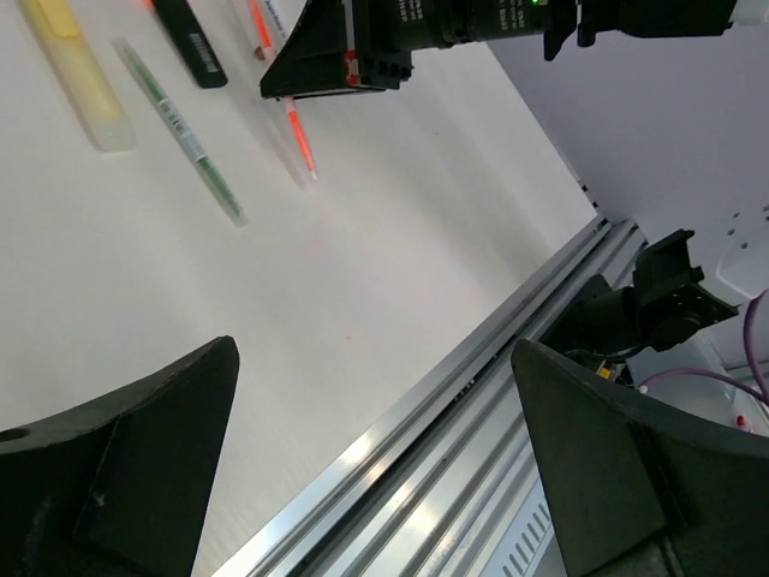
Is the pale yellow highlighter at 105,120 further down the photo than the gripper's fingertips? no
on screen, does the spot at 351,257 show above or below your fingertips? above
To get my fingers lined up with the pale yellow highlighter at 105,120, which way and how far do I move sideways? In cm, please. left by 17.6 cm
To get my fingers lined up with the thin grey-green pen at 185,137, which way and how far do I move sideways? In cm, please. left by 13.9 cm
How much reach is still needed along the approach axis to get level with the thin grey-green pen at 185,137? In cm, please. 20.8 cm
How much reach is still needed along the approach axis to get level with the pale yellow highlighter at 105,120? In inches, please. 7.4 in
